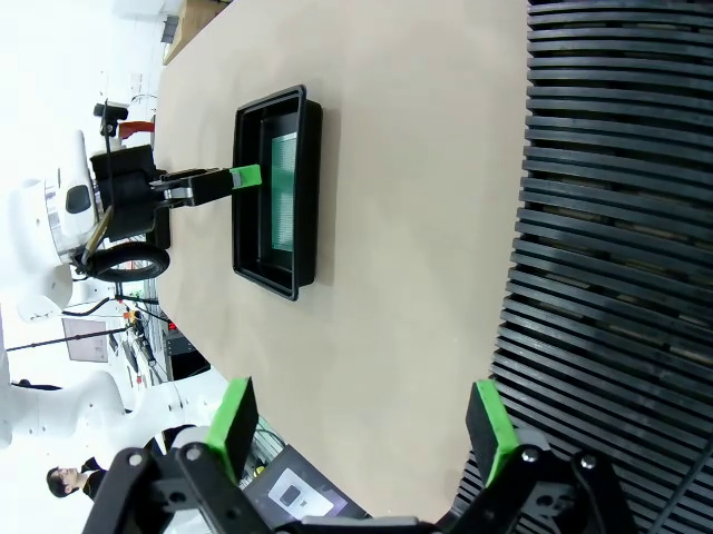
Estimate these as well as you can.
From the lens, the spot at [662, 454] is about 13.9 cm away.
Going straight from the spot at [257, 69] to the spot at [662, 454] covers 51.8 cm.
From where the picture was taken, the spot at [87, 369] is about 261.6 cm away.
The distance between the lens and the spot at [333, 506] is 60.1 cm.
The z-distance from the camera to the spot at [257, 69] is 42.8 cm.
The spot at [671, 201] has a depth from the camera of 13.3 cm.
Relative to the camera, the spot at [526, 386] sits at a depth of 19.5 cm.
In the real scene, the spot at [202, 333] and the spot at [526, 386] are separated by 60.6 cm, point to point.
